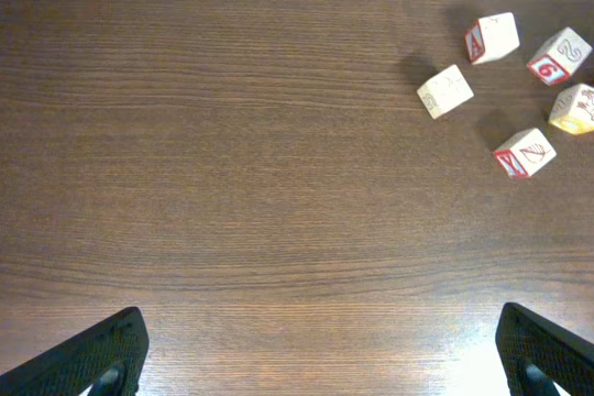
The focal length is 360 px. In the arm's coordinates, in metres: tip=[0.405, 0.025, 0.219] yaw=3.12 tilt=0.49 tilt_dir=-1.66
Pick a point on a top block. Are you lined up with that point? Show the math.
Top block: pixel (491, 36)
Where the gripper would land: (313, 244)
Gap right in the picture: about 0.148 m
Gap up in the picture: about 0.179 m
Picture right, in the arm's axes = (cos(yaw), sin(yaw)) = (cos(3.12), sin(3.12)) = (-1.000, 0.022)
Picture up, in the arm's axes = (-sin(yaw), cos(yaw)) = (-0.022, -1.000)
Move = gap right * picture right + gap up * picture up = 0.148 * (-1.000, 0.022) + 0.179 * (-0.022, -1.000) = (-0.152, -0.176) m
Target = tip + move = (0.405, 0.025) + (-0.152, -0.176) = (0.253, -0.151) m
Length of the move = sqrt((-0.152)^2 + (-0.176)^2) = 0.233 m
Lined up (within 0.02 m)? 0.233 >= 0.02, so no
